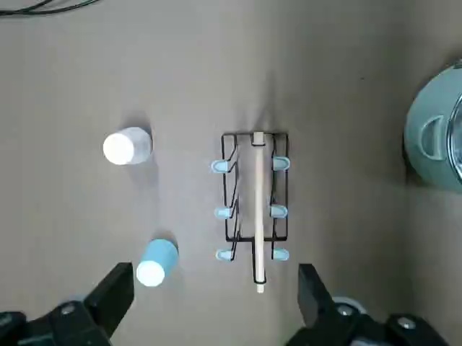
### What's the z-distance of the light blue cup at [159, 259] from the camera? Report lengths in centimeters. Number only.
54.1

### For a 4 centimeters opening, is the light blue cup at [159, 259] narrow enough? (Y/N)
N

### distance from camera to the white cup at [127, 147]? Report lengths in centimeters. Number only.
49.6

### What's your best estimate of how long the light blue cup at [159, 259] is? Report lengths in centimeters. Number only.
10.4

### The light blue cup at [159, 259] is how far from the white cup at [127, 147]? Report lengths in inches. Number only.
8.8

